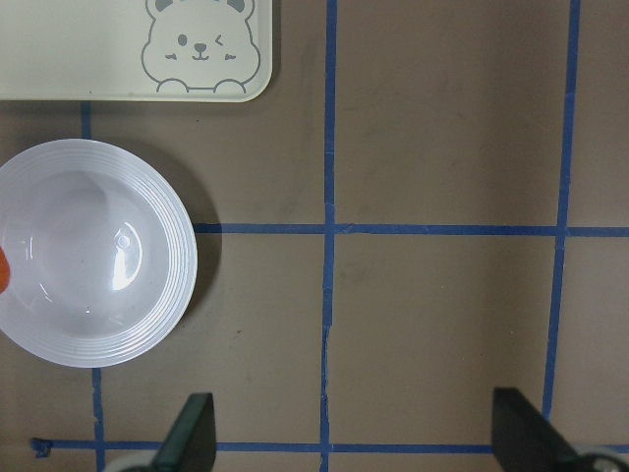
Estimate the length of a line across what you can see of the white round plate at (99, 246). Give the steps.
Physical size ≈ 22.0 cm
Edges: (98, 142), (98, 366)
Apparent size = 366 - 142 = 224 px
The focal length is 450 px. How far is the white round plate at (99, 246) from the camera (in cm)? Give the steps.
Depth = focal length * physical size / apparent size = 450 * 22.0 / 224 = 44.2 cm
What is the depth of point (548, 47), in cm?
44.4
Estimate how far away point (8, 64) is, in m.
0.441
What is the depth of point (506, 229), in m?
0.465
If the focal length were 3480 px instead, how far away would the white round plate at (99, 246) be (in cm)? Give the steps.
Depth = focal length * physical size / apparent size = 3480 * 22.0 / 224 = 341.8 cm
